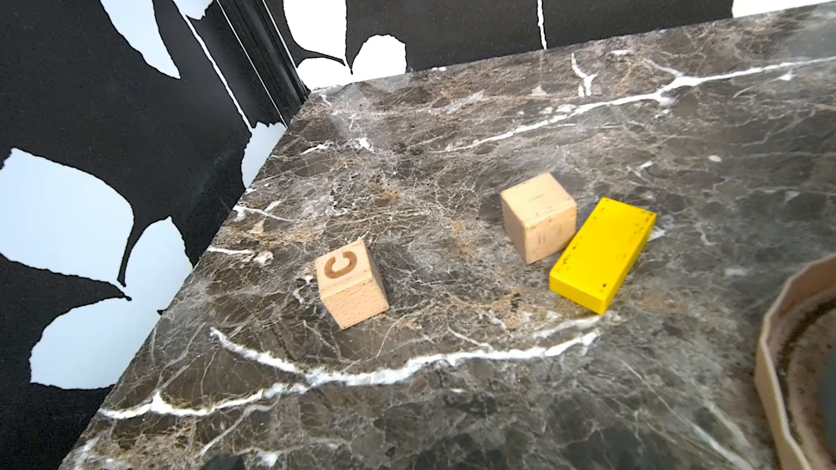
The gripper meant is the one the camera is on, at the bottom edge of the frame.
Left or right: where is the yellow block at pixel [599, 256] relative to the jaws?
right
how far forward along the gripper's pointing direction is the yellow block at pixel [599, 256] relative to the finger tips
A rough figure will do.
approximately 10 cm
